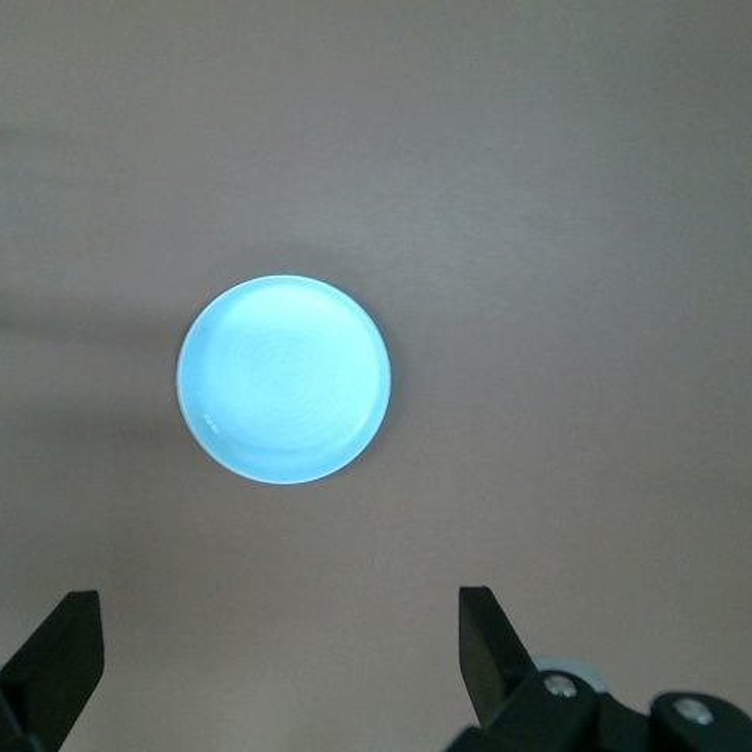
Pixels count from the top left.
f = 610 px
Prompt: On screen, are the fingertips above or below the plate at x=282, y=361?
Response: below

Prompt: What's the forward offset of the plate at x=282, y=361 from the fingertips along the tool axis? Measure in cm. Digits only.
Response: 37.8

